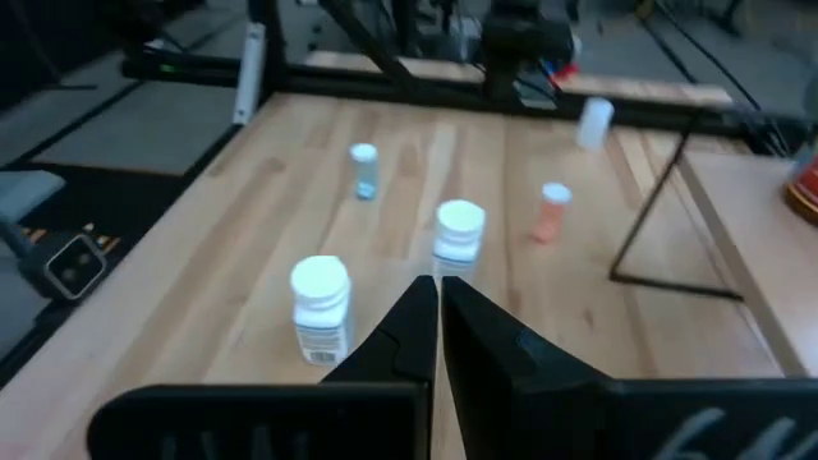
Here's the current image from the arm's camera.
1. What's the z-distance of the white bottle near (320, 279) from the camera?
about 28.9 cm
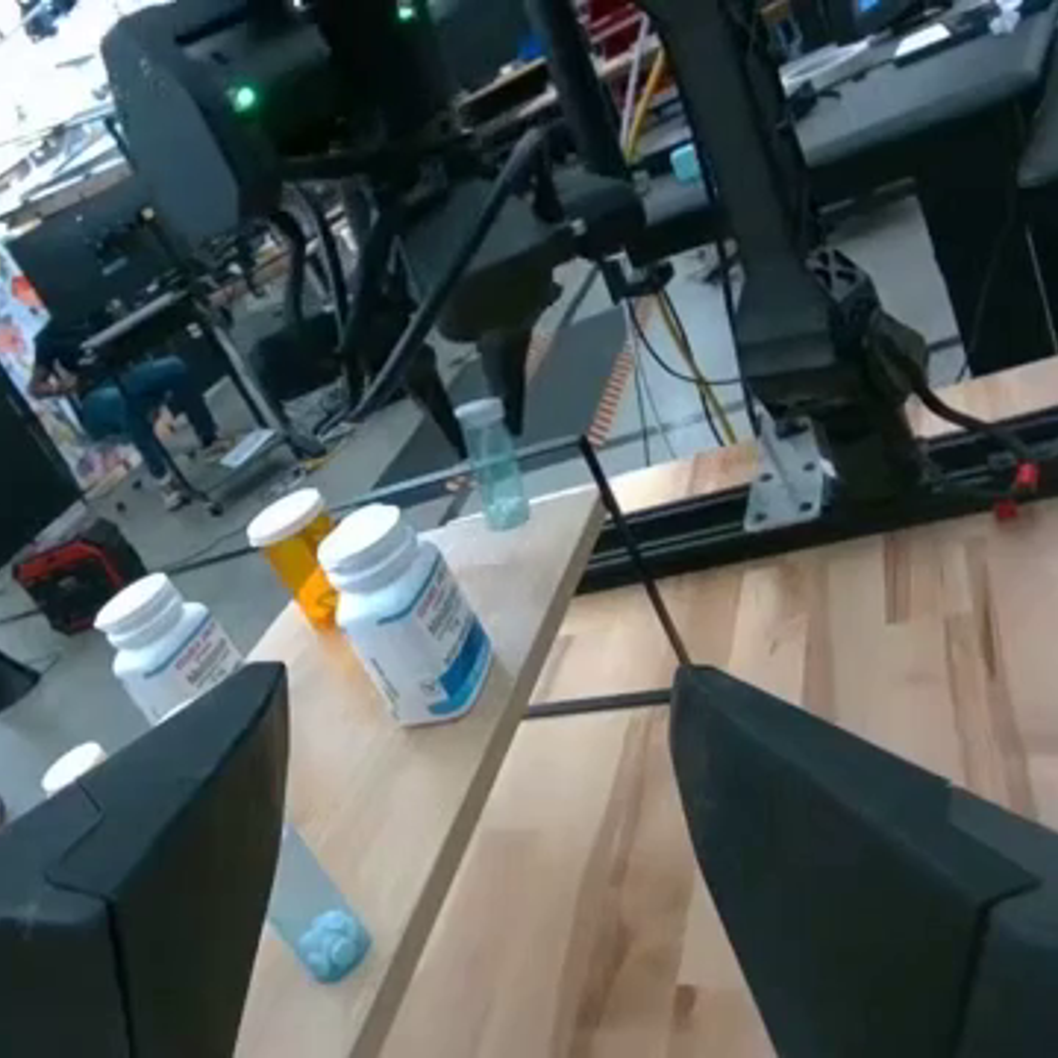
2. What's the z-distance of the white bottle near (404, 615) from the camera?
about 36.8 cm
